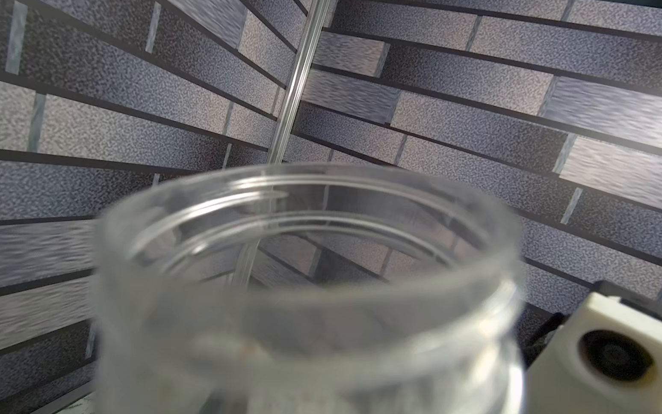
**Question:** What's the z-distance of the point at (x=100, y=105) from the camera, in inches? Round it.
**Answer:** 15 in or so.

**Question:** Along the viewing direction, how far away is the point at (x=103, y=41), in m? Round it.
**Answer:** It's 0.37 m away.

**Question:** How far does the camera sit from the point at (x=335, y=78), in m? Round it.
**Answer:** I'd estimate 0.77 m.

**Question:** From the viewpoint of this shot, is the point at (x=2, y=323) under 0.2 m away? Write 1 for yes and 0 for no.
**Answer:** 0

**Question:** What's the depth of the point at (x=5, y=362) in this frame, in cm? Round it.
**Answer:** Depth: 39 cm.

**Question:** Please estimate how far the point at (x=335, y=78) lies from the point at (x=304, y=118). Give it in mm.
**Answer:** Roughly 127 mm.

